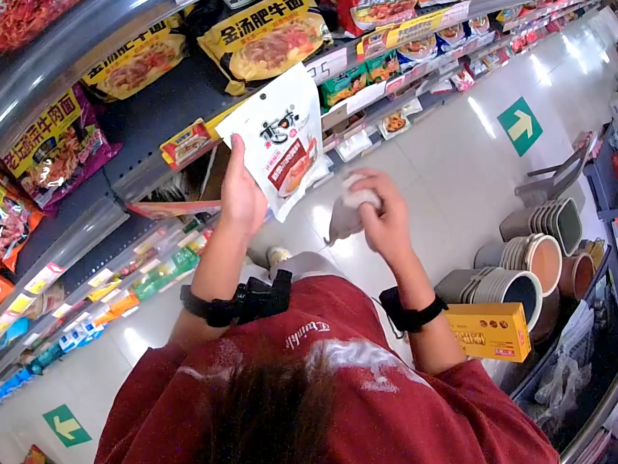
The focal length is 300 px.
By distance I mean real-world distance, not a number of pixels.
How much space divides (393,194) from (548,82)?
237.2 cm

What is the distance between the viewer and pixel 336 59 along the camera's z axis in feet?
1.227

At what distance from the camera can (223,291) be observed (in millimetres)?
316

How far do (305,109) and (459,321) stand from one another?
96.7 cm

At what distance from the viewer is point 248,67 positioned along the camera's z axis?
1.016 ft

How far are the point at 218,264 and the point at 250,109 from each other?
0.558 feet

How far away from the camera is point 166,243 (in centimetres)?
79.4

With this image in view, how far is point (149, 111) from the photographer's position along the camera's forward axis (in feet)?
1.069

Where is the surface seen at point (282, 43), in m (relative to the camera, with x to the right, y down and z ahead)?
(-0.031, -0.232, 0.310)

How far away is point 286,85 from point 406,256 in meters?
0.255

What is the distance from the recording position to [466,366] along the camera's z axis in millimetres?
318

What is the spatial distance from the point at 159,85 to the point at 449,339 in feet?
1.725

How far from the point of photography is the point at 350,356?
24.8cm

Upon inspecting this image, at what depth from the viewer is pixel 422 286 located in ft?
1.195

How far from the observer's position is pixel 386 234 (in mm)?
361

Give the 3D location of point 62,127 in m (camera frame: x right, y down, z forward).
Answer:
(-0.309, -0.125, 0.254)

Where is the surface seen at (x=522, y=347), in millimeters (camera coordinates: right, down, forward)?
(698, 390, 716)
